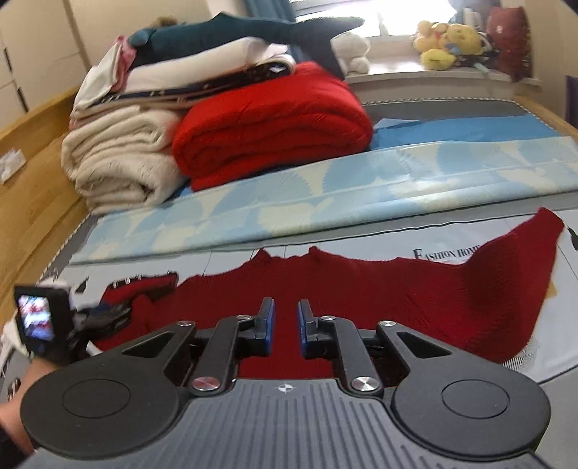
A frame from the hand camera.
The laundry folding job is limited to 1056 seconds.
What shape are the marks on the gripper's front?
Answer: They are round.
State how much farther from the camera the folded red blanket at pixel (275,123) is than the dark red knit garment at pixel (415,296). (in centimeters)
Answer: about 28.6 cm
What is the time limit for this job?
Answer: The time limit is 1056 seconds.
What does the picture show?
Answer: A black robot gripper is in front of a dark red garment laid on a pale surface, with folded textiles piled behind it and soft toys in the background.
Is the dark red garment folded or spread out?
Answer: Spread out
